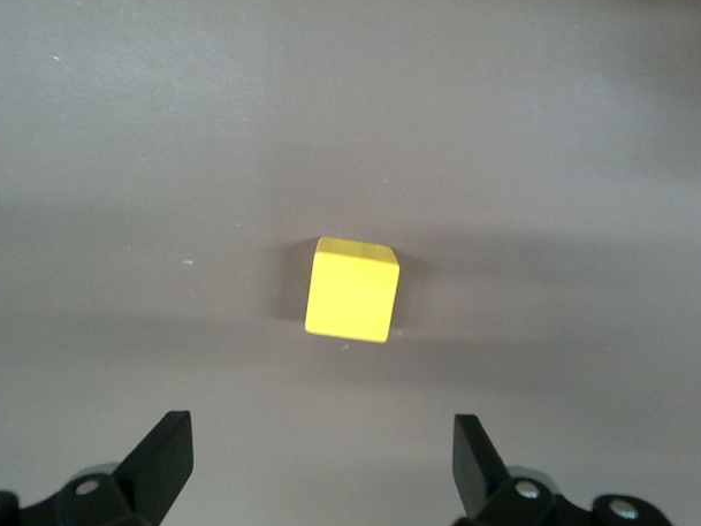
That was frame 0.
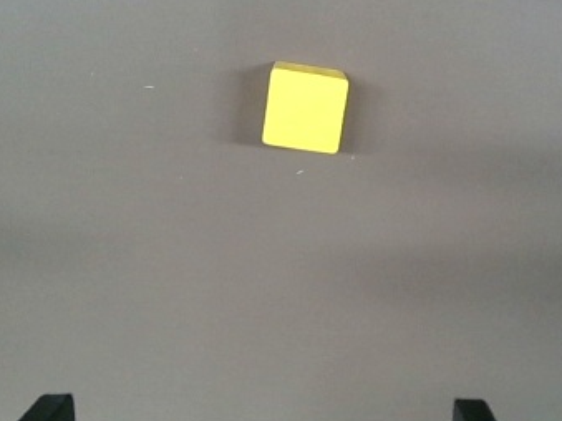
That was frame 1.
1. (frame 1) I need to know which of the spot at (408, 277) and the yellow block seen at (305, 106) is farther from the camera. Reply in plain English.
In terms of distance to the camera, between the spot at (408, 277) and the yellow block seen at (305, 106) the larger belongs to the spot at (408, 277).
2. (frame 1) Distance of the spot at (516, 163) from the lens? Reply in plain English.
The image puts the spot at (516, 163) at a depth of 46.0 cm.
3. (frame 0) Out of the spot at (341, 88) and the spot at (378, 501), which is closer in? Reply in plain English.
Weighing the spot at (341, 88) against the spot at (378, 501) for camera distance, the nearer is the spot at (341, 88).
